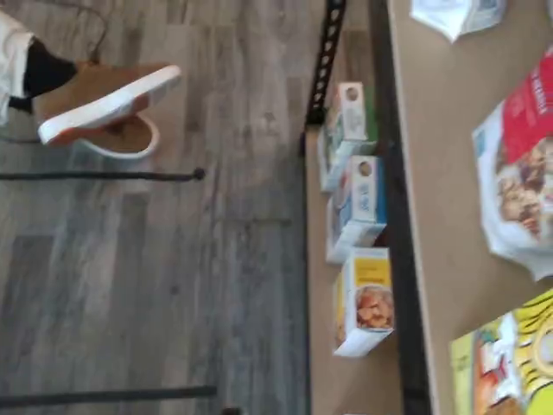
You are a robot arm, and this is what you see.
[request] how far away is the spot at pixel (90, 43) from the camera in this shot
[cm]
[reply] 135.8 centimetres
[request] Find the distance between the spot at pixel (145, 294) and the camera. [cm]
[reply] 106.6 centimetres
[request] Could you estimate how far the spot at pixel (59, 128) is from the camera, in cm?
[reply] 103.9 centimetres
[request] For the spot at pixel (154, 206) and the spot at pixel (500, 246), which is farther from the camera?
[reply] the spot at pixel (154, 206)
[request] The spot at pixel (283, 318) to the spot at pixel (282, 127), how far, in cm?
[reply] 47.6 centimetres
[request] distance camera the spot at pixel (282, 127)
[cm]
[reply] 127.4 centimetres
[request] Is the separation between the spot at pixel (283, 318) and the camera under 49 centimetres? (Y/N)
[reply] N
